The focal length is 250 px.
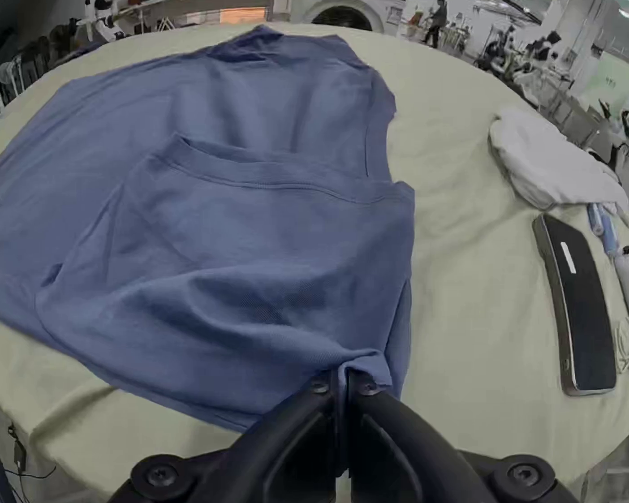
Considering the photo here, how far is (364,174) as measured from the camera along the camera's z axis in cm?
17.6

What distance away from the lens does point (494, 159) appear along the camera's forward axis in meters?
0.219

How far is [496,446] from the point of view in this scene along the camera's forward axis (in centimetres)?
7.8

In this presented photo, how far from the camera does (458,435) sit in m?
0.084

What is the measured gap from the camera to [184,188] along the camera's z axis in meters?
0.150

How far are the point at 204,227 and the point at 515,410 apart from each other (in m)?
0.202

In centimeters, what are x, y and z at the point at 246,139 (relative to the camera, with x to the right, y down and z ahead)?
(-5.7, -9.0, 19.0)

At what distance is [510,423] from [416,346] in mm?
72

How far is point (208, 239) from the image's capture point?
0.456 feet

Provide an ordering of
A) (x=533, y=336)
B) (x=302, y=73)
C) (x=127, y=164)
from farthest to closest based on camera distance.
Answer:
1. (x=302, y=73)
2. (x=127, y=164)
3. (x=533, y=336)

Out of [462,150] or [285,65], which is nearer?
[462,150]

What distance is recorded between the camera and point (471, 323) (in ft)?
0.383

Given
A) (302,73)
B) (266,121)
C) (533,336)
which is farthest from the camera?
(302,73)

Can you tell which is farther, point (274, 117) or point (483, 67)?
point (483, 67)

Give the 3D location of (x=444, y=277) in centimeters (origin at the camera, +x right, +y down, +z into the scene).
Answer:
(7.4, 1.5, 13.3)

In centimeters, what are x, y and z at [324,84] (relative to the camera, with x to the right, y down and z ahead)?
(0.7, -18.9, 25.1)

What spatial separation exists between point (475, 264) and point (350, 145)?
131 millimetres

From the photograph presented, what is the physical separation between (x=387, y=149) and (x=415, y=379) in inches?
6.92

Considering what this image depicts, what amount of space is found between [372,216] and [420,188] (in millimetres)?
63

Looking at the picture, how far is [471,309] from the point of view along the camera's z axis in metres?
0.121

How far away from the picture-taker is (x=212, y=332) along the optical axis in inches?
4.27

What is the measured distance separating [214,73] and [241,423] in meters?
0.372
